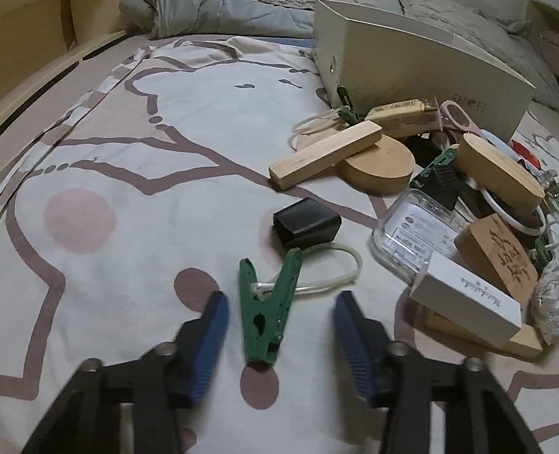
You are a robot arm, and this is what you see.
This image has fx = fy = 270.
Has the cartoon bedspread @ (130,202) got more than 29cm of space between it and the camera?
Nope.
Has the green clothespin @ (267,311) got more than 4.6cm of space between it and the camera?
Yep.
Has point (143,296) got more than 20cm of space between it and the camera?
Nope.
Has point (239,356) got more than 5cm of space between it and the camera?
Yep.
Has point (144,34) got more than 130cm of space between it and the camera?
Nope.
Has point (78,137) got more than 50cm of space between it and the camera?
Nope.
